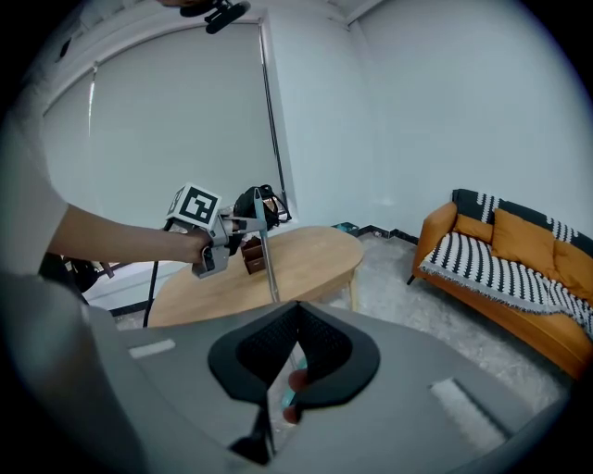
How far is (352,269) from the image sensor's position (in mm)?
498

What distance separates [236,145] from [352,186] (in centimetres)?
111.8

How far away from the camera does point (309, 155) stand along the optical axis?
1.025 metres

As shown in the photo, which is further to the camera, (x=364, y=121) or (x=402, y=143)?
(x=364, y=121)

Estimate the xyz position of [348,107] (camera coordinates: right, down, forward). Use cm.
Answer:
(46.2, -117.7, 99.0)

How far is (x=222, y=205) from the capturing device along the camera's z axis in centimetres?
111.0

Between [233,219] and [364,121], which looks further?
[364,121]

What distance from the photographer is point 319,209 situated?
4.038 feet

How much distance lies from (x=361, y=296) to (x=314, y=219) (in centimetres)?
73.5

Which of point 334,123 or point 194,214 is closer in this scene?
point 194,214

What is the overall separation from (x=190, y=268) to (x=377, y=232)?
1.789 metres

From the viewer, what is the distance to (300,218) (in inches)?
46.85

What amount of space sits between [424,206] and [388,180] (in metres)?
0.470

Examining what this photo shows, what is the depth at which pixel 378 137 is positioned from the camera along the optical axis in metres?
1.194

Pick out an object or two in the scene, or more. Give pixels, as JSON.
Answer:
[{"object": "metal pole", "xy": [270, 269]}]

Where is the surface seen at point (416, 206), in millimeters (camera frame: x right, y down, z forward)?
(1158, -275, 1129)

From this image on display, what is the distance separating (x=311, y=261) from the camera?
56.4 centimetres

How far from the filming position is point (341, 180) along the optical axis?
1.224 metres
